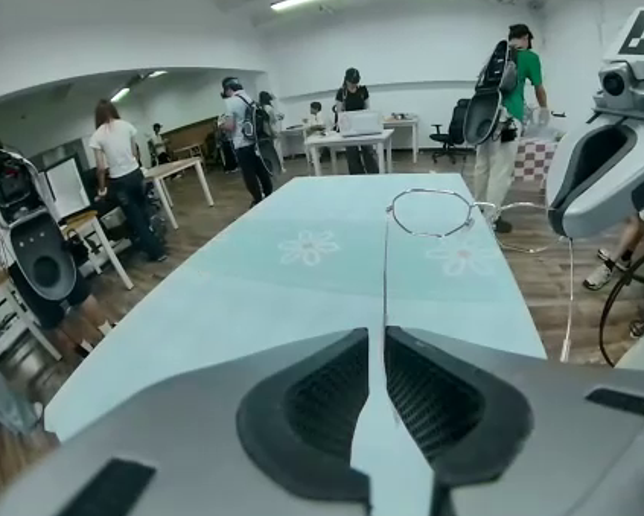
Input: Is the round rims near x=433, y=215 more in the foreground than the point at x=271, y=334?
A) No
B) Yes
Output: A
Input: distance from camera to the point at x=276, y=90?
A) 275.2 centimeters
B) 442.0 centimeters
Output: B
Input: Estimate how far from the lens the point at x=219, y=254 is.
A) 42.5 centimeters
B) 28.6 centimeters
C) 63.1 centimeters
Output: C
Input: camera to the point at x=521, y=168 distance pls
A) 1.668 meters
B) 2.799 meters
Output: A
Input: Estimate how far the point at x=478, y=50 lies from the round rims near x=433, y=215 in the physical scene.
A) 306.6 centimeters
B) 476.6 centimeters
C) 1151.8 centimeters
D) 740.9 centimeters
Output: B
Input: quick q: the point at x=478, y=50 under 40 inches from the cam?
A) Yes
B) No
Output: B
